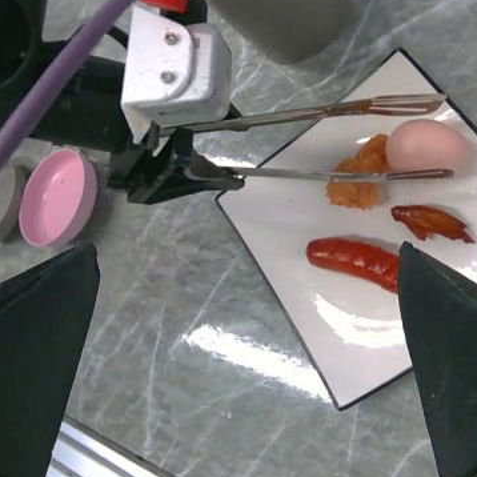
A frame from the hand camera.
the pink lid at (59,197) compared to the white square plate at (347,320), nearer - The white square plate.
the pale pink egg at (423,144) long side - 64 mm.
